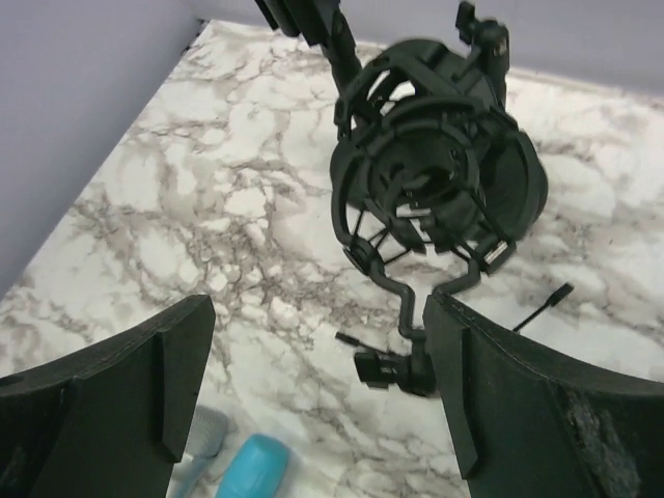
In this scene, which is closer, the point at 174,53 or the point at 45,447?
the point at 45,447

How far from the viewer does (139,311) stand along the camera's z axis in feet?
1.53

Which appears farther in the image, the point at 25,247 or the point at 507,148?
the point at 25,247

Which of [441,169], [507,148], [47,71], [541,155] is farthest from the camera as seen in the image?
[47,71]

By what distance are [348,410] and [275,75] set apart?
0.43 meters

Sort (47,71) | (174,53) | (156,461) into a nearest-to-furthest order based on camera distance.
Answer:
(156,461), (47,71), (174,53)

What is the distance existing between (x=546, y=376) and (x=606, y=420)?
2.2cm

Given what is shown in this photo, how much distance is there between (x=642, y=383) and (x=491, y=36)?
0.715 ft

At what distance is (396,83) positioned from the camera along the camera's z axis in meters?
0.26

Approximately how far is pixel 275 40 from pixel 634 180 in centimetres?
47.4

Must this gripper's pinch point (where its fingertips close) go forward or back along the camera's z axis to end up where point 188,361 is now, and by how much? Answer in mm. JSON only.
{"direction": "back", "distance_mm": 26}

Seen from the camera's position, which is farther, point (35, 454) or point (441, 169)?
point (441, 169)

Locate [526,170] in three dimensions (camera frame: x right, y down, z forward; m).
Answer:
(0.084, -0.035, 0.178)

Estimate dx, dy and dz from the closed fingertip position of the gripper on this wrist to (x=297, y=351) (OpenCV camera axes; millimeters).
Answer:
(-30, 76, 241)

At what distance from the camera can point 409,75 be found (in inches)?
9.33

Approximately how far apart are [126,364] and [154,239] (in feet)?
1.48

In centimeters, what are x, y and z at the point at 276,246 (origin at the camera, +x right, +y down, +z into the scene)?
(-6.3, -0.5, 44.2)

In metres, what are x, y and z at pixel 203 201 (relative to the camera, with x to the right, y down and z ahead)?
(-0.160, -0.061, 0.498)

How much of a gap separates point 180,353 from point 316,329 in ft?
0.92

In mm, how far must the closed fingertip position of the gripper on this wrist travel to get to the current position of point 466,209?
80

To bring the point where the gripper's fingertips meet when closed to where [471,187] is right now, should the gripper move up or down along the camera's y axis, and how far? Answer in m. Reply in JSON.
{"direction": "up", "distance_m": 0.047}

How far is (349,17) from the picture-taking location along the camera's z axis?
50.5 centimetres

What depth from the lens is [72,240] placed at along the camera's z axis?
546 millimetres

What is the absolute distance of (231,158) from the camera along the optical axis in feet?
1.68

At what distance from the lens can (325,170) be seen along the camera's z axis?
46.1 centimetres

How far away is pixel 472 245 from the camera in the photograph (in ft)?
0.61

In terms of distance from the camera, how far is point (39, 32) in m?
0.51
